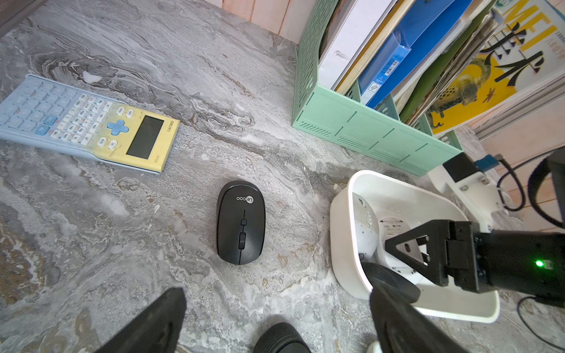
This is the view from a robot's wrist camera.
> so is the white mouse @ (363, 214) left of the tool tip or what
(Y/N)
N.
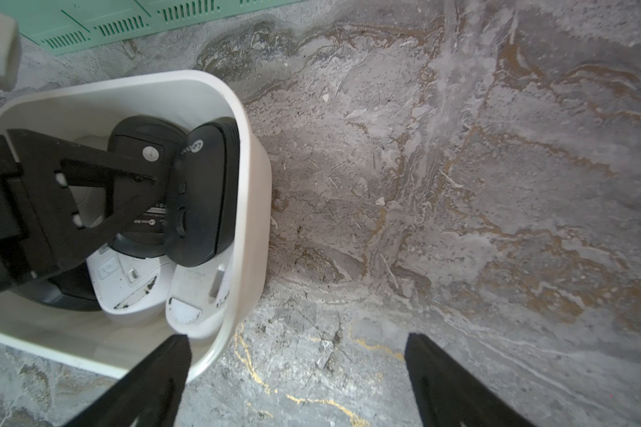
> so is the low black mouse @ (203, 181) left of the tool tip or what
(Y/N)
Y.
